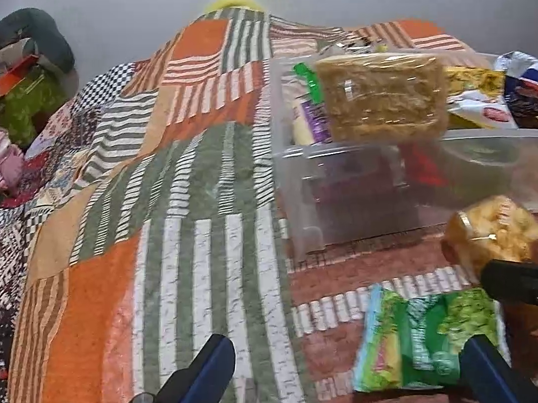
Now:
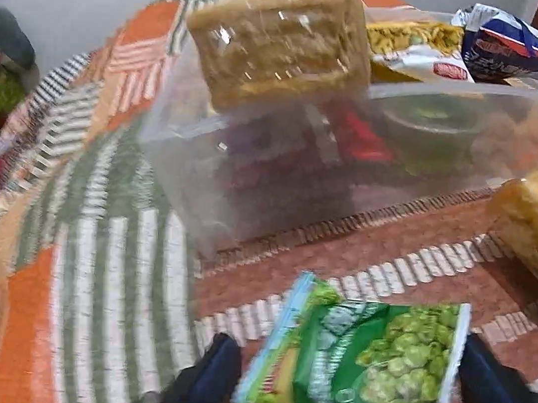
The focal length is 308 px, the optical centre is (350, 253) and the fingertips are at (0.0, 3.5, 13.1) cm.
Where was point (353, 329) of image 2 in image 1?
[425, 315]
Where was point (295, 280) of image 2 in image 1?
[378, 277]
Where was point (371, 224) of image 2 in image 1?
[433, 236]
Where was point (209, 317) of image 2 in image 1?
[305, 304]
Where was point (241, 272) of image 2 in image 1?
[329, 269]
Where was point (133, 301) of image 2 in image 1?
[221, 291]
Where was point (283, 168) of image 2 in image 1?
[364, 187]
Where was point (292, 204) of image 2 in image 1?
[370, 217]
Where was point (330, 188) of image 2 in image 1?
[400, 206]
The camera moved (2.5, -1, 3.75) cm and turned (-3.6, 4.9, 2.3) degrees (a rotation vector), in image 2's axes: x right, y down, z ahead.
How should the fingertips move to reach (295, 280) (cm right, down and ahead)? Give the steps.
Same point in image 1: (378, 277)
Lens distortion: small
Without the rotation = (378, 277) rotated by (3.6, -4.9, -2.3) degrees = (352, 257)
Parallax in x = 352 − 295 = 57 px
Pixels from centre = 352 − 350 = 2 px
Depth = (focal length × move right − pixels from centre × move ahead) / parallax = (308 × 2.5 − 2 × 3.75) / 57 = (770 − 7.5) / 57 = 762.5 / 57 = 13.4 cm
Right of the camera = (x − centre x) × depth / focal length = (295 − 350) × 13.4 / 308 = -2.4 cm
Down from the camera = (y − centre y) × depth / focal length = (280 − 253) × 13.4 / 308 = 1.2 cm
From the fingertips = (right, down, depth) − fingertips = (-2.4, 1.2, 13.4) − (0.0, 3.5, 13.1) = (-2.4, -2.3, 0.3) cm
Between the fingers? no
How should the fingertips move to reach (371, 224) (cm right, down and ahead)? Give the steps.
Same point in image 1: (433, 236)
Lens distortion: too large to triangulate
Depth ≈ 15.2 cm
Right of the camera = (x − centre x) × depth / focal length = (371 − 350) × 15.2 / 308 = 1.0 cm
Down from the camera = (y − centre y) × depth / focal length = (224 − 253) × 15.2 / 308 = -1.4 cm
From the fingertips = (right, down, depth) − fingertips = (1.0, -1.4, 15.2) − (0.0, 3.5, 13.1) = (1.0, -4.9, 2.1) cm
Between the fingers? no
